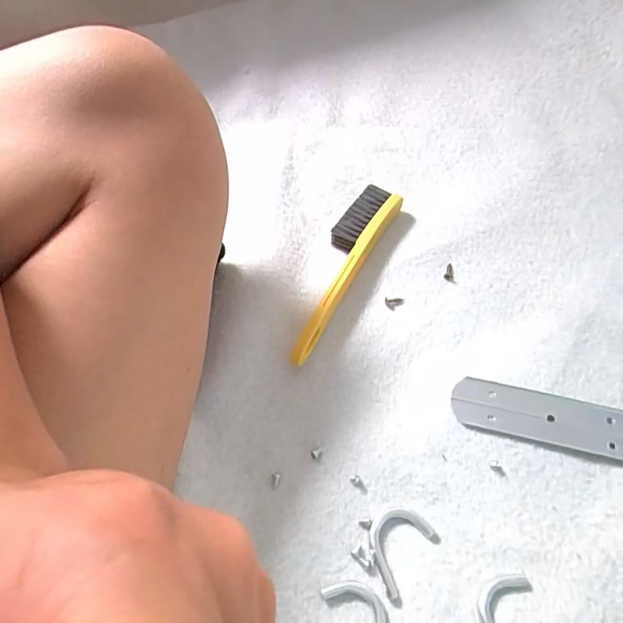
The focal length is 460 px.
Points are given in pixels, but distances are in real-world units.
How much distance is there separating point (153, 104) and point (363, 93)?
0.30m

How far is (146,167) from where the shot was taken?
0.22 meters

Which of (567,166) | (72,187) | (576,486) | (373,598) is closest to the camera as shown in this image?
(72,187)

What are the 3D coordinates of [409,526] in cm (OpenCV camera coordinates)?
(5.7, 12.5, 27.0)

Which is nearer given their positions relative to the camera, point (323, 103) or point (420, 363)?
point (420, 363)

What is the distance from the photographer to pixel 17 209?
0.667 ft

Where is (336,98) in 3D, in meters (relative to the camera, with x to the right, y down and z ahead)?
(0.025, -0.214, 0.466)

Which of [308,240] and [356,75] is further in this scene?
[356,75]

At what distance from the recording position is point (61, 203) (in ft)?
0.69

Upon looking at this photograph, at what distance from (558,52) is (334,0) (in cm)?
27.1

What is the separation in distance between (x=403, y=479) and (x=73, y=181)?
241 millimetres

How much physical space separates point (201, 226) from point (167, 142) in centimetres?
4.3

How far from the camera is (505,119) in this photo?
46.5 cm

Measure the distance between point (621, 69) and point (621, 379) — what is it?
1.300 feet

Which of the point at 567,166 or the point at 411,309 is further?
the point at 567,166

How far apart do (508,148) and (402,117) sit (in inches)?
4.18

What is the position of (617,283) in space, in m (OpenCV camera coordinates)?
(0.244, -0.022, 0.369)

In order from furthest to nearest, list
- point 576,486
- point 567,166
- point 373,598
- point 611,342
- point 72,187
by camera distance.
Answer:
1. point 567,166
2. point 611,342
3. point 576,486
4. point 373,598
5. point 72,187

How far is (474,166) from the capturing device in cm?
43.4

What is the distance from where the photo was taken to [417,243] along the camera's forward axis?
14.99 inches

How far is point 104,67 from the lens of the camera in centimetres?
21.8

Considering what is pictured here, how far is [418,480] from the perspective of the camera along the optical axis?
11.13 inches

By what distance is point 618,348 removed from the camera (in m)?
0.34
